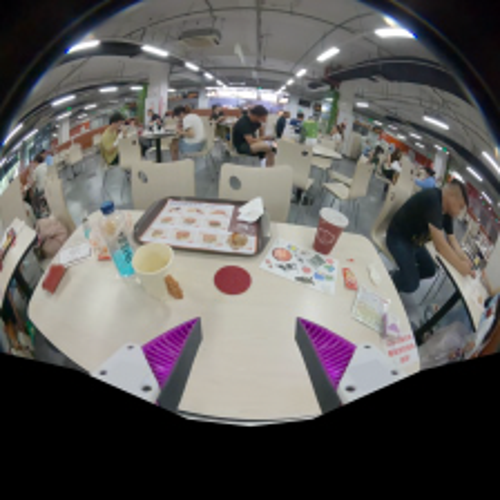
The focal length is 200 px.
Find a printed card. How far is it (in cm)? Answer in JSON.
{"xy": [297, 264], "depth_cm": 53.5}
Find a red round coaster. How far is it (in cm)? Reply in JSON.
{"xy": [233, 280], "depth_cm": 47.0}
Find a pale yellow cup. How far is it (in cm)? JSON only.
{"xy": [152, 262], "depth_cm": 40.3}
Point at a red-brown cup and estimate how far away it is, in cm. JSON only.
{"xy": [331, 228], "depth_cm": 51.0}
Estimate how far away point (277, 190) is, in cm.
87.7
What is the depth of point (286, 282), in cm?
48.2
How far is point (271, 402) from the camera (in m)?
0.260
